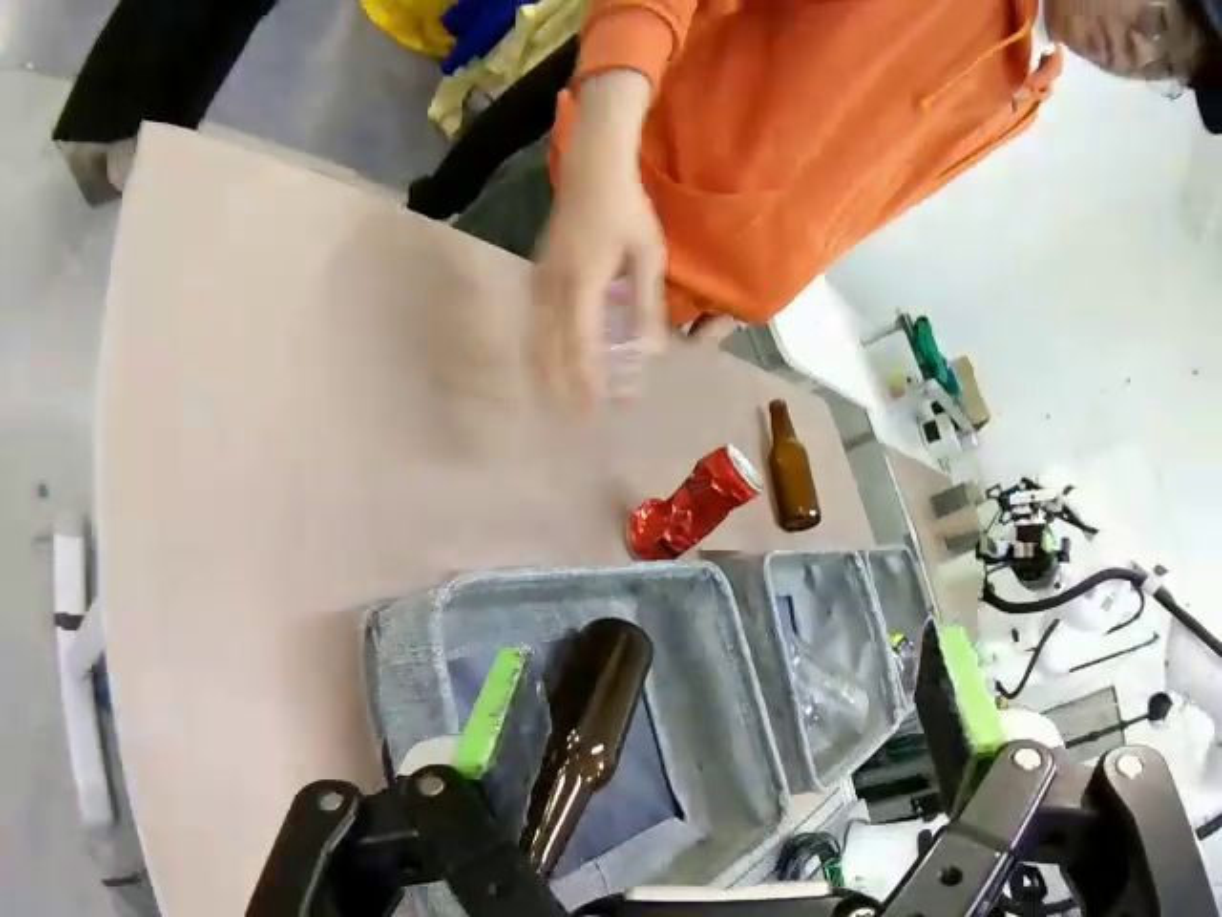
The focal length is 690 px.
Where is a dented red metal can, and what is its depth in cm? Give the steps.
Location: (692, 507)
Opposite edges: (632, 552), (748, 463)
Span in the image = sqrt((748 - 632)^2 + (552 - 463)^2) = 146 px
Real span ≈ 12.8 cm
Depth = focal length * real span / span in the image = 690 * 12.8 / 146 = 60.5 cm
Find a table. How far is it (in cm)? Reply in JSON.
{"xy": [289, 480], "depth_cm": 36.9}
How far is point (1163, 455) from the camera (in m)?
2.586
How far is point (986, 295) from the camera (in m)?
3.213
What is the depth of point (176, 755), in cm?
26.0
